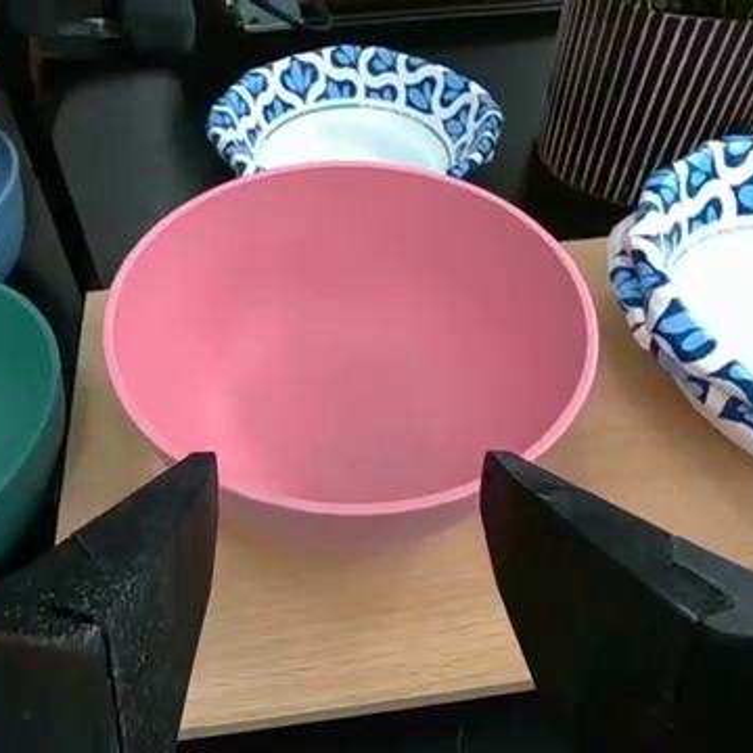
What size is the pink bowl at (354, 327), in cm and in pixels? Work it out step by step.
Physical span ≈ 14.1 cm
Opposite edges: (105, 349), (597, 349)
Apparent span = 597 - 105 = 492 px
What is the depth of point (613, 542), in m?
0.075
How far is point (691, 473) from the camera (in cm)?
24.4
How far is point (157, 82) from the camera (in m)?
0.539
